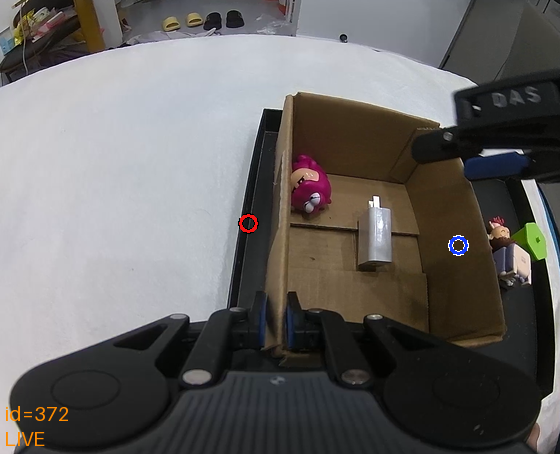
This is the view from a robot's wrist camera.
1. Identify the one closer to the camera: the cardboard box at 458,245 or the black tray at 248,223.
The closer one is the cardboard box.
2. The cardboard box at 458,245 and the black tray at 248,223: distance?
It's about 7.5 inches.
